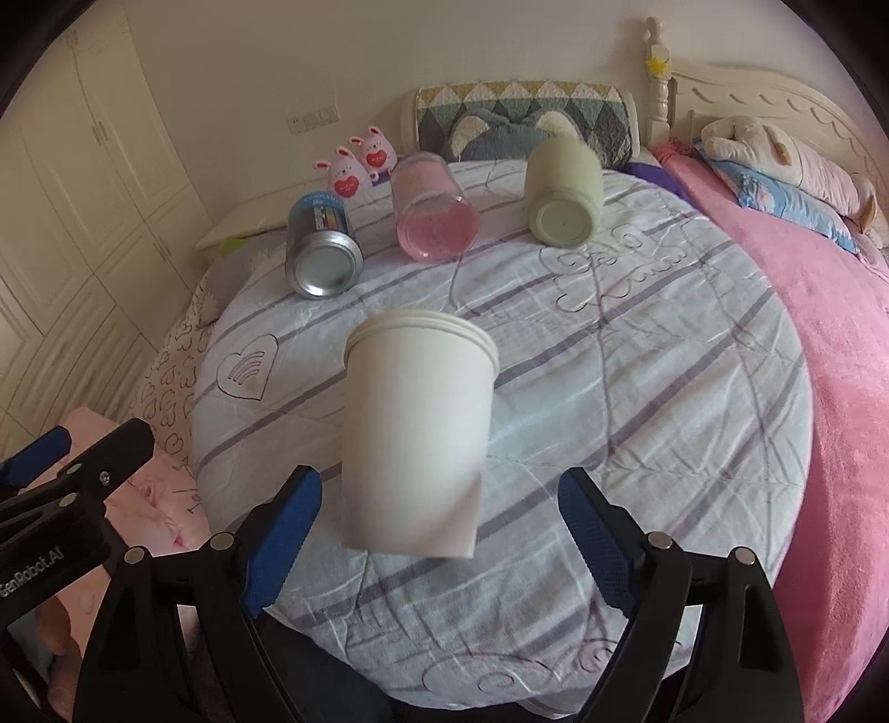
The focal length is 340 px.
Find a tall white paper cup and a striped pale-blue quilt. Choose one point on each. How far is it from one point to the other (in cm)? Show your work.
Tall white paper cup: at (417, 434), depth ≈ 12.9 cm
Striped pale-blue quilt: at (639, 390), depth ≈ 17.5 cm
Offset in the image plane ≈ 12.5 cm
Depth offset = 17.5 - 12.9 = 4.6 cm
Straight-line distance = √(offset in the image plane² + depth offset²) = √(12.5² + 4.6²) = 13.3 cm
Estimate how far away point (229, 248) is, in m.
1.138
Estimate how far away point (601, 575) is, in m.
0.075
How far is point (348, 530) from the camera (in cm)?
12.2
